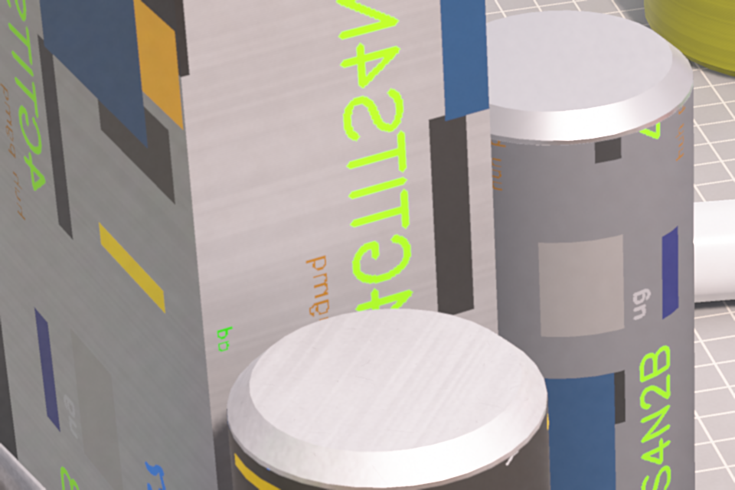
Question: The surface at <463, 336> and the surface at <594, 275>: distance?
Answer: Approximately 89 mm.

Question: Taking depth into account, what's the distance between the surface at <573, 428> and the surface at <590, 141>?
Answer: Approximately 64 mm.

Question: Guess how far the surface at <185, 114> is from the lens.
Answer: Approximately 542 mm.

Question: Estimate the camera's range to the surface at <309, 273>.
Answer: Approximately 567 mm.

Question: Could you figure out which of the surface at <247, 295> and the surface at <573, 428> is farther away?
Answer: The surface at <573, 428>.

Question: What's the distance to the surface at <594, 275> from the camera position?
Answer: Approximately 631 mm.

Question: How far away from the viewer does the surface at <463, 336> sit?
Answer: Approximately 548 mm.

Question: what's the real distance the surface at <309, 273> to the surface at <247, 295>
Answer: Approximately 12 mm.

